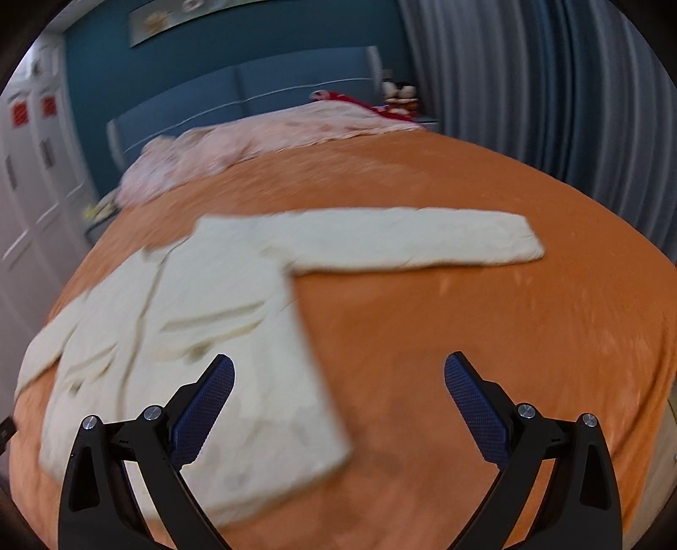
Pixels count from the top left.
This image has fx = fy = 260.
> I'd like the distance from the camera to the spot at 245,455.
170 mm
> Measure the straight-line distance from the spot at 549,367 to the spot at 393,80.
2271 mm
> quick q: the spot at 549,367 farther from cam than the spot at 488,94? (yes/no)
No
